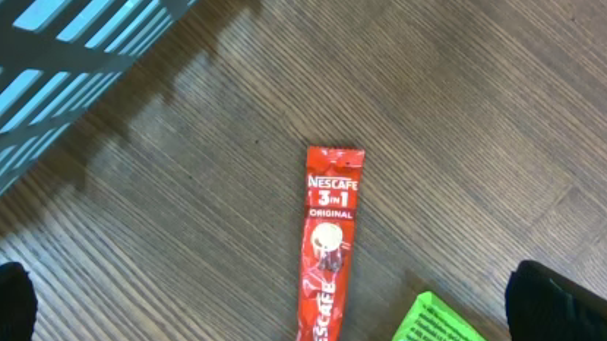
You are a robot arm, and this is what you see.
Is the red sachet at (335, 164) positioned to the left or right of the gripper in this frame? From what I can see, right.
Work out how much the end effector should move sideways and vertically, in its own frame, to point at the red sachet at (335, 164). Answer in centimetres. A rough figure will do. Move the gripper 4 centimetres right and 8 centimetres down.
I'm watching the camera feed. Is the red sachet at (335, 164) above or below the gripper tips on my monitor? In the image, the red sachet at (335, 164) is above the gripper tips.
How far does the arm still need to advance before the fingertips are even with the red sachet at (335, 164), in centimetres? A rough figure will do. Approx. 17 centimetres.
